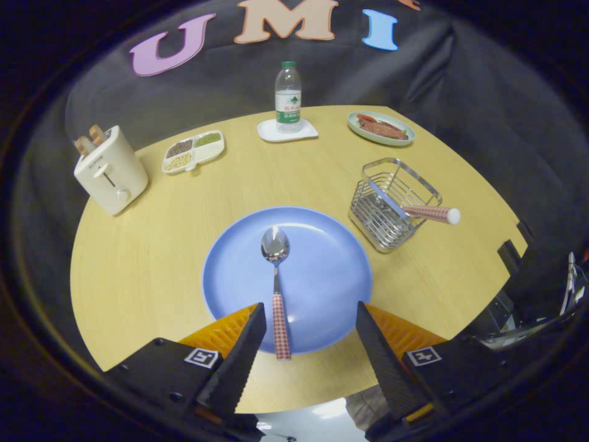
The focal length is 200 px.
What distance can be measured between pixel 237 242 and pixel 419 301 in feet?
0.88

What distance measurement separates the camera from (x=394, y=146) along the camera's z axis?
0.45m

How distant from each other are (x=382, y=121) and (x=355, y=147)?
6.85 inches

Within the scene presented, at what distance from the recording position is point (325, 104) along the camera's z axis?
642 millimetres

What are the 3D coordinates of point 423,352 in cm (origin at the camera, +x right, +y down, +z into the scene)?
(5.5, 6.6, 5.6)

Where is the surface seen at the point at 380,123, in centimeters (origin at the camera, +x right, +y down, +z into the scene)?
(23.2, -32.3, 46.8)

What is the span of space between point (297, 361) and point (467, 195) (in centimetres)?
50.3

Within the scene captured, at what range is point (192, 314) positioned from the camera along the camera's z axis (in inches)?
8.59

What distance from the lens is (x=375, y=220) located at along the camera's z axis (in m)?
0.25

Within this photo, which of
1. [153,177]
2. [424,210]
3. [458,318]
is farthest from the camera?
[153,177]

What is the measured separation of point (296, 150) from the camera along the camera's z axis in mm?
423

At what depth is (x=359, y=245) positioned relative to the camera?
23.9 centimetres

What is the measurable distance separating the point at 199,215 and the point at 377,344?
325 millimetres

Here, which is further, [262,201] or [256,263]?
[262,201]

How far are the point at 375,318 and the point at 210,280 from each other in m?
0.20

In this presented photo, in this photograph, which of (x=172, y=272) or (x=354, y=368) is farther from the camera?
(x=172, y=272)

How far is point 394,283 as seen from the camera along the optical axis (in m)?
0.23

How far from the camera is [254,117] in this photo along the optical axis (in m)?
0.55

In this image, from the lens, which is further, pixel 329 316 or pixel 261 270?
pixel 261 270

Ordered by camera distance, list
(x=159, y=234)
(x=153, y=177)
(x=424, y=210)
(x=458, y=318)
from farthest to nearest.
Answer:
1. (x=153, y=177)
2. (x=159, y=234)
3. (x=458, y=318)
4. (x=424, y=210)

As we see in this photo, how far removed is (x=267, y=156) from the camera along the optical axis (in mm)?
409

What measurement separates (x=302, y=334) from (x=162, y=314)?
0.20 metres

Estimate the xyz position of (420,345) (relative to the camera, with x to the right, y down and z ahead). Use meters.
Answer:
(0.061, 0.071, 0.066)
